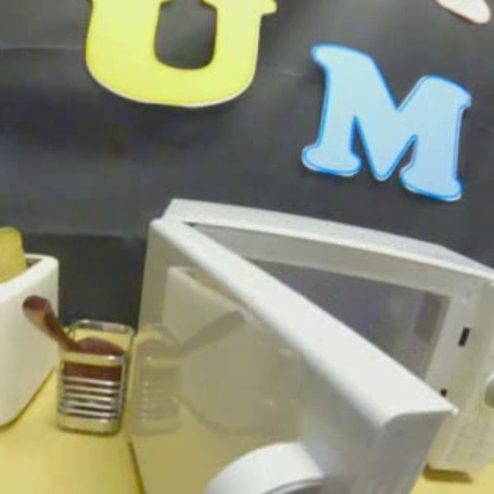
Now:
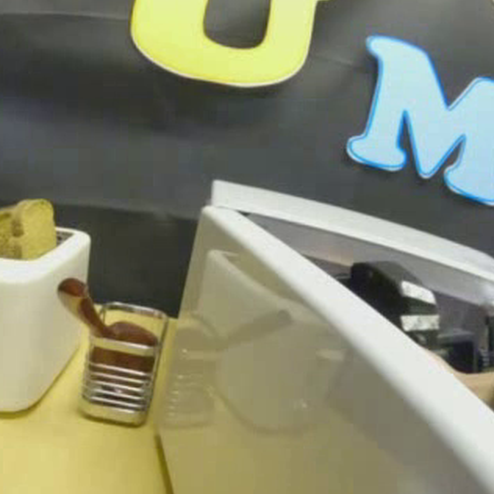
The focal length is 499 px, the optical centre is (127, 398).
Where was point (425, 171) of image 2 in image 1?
[381, 173]
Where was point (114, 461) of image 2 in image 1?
[91, 469]
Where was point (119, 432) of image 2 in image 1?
[94, 441]
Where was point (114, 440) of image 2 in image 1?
[90, 448]
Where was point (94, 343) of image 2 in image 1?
[64, 357]
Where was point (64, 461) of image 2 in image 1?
[44, 471]
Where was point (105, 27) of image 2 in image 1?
[62, 58]
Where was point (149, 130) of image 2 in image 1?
[110, 156]
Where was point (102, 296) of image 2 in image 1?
[72, 315]
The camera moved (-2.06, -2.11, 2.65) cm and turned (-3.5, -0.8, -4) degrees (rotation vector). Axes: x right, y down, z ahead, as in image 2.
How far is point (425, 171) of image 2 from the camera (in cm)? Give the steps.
In image 1: (381, 173)
Lens distortion: too large to triangulate
Depth ≈ 73.7 cm
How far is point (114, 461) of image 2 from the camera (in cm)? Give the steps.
In image 1: (91, 469)
Lens distortion: too large to triangulate
Depth ≈ 47.2 cm
